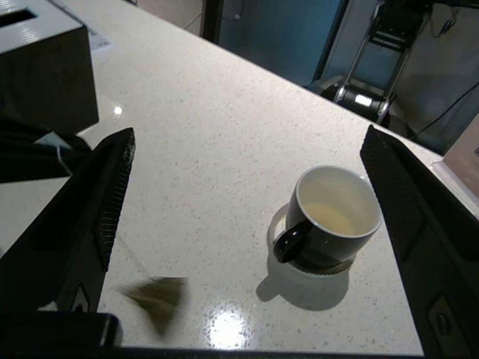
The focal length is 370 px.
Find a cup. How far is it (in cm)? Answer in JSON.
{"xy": [334, 216], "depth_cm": 39.3}
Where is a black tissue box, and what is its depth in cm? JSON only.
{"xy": [19, 50], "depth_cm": 38.1}
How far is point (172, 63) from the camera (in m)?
0.653
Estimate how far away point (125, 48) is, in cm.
66.9
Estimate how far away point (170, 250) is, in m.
0.402
